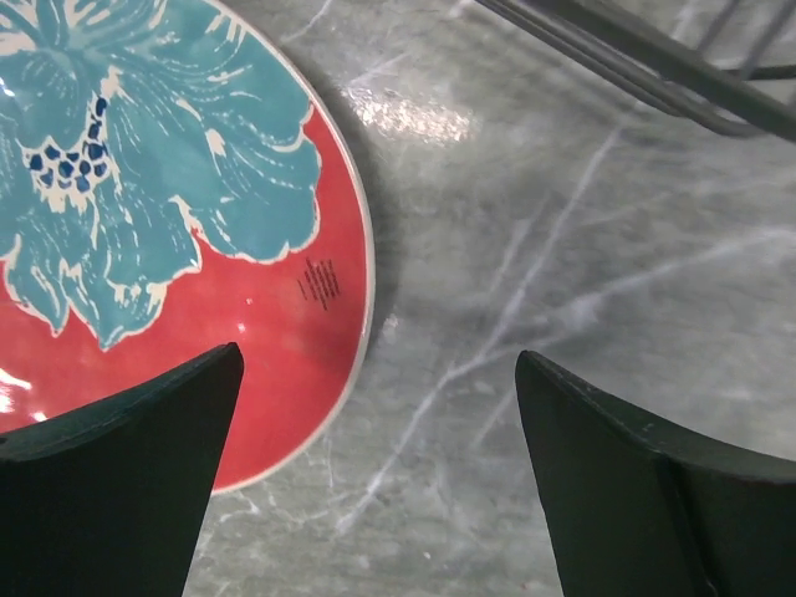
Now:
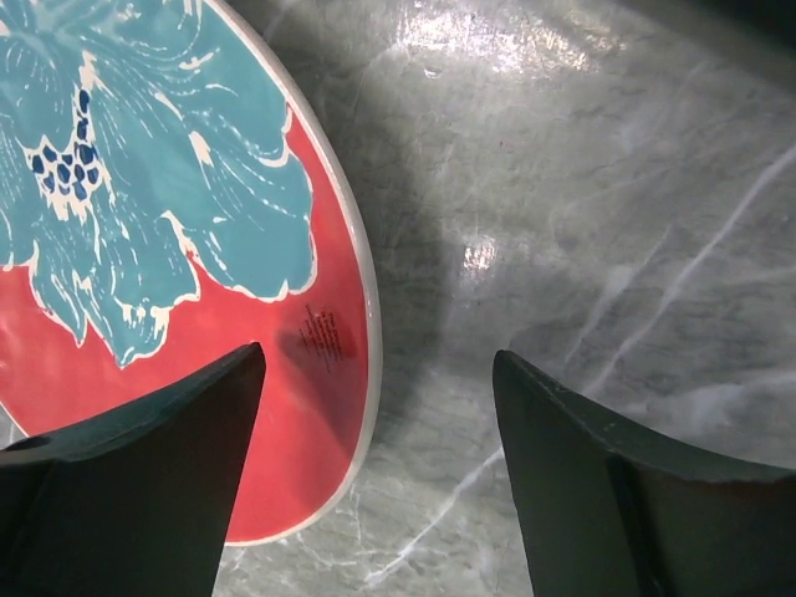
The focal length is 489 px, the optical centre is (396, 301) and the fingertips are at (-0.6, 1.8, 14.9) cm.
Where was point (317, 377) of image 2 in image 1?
[314, 320]
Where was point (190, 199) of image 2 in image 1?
[200, 184]
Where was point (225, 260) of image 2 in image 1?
[230, 232]
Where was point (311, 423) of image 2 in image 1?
[307, 361]
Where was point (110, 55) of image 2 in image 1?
[138, 70]
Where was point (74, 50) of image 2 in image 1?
[100, 65]
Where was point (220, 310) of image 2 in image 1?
[220, 277]
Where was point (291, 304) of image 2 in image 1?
[291, 260]
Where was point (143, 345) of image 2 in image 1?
[134, 322]
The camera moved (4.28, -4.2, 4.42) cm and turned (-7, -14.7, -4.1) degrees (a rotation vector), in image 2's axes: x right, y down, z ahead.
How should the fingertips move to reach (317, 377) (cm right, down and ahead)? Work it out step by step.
Same point in image 1: (314, 320)
Lens distortion: small
Corrected for the turn = (314, 320) rotated by (7, 14.7, 4.1) degrees = (441, 259)
Parallax in x = 441 - 317 = 124 px
Pixels from centre = 441 - 396 = 45 px
Depth = (focal length * move right - pixels from centre * move ahead) / parallax = (489 * 4.28 - 45 * 4.42) / 124 = (2092.92 - 198.9) / 124 = 1894.02 / 124 = 15.3 cm
Right of the camera = (x - centre x) * depth / focal length = (317 - 396) * 15.3 / 489 = -2.5 cm
Down from the camera = (y - centre y) * depth / focal length = (377 - 301) * 15.3 / 489 = 2.4 cm
From the fingertips = (right, down, depth) - fingertips = (-2.5, 2.4, 15.3) - (-0.6, 1.8, 14.9) = (-1.9, 0.6, 0.4) cm
Between the fingers? yes
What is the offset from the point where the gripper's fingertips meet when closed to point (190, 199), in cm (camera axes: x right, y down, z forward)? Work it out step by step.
Same point in image 1: (200, 184)
Lens distortion: small
Corrected for the turn = (200, 184) rotated by (7, 14.7, 4.1) degrees = (341, 119)
Parallax in x = 341 - 190 = 151 px
Pixels from centre = 341 - 396 = -55 px
Depth = (focal length * move right - pixels from centre * move ahead) / parallax = (489 * 4.28 - (-55) * 4.42) / 151 = (2092.92 - (-243.1)) / 151 = 2336.02 / 151 = 15.5 cm
Right of the camera = (x - centre x) * depth / focal length = (190 - 396) * 15.5 / 489 = -6.5 cm
Down from the camera = (y - centre y) * depth / focal length = (199 - 301) * 15.5 / 489 = -3.2 cm
From the fingertips = (right, down, depth) - fingertips = (-6.5, -3.2, 15.5) - (-0.6, 1.8, 14.9) = (-5.9, -5.0, 0.6) cm
Between the fingers? no
